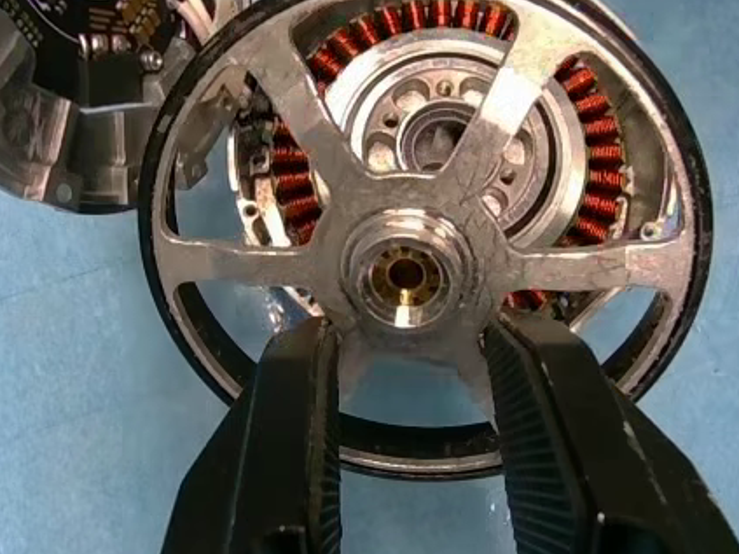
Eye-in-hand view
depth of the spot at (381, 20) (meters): 0.14
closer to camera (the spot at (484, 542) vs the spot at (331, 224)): spot at (331, 224)
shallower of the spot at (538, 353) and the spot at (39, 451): spot at (538, 353)
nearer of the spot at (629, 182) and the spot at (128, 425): spot at (629, 182)
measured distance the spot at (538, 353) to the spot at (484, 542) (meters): 0.09
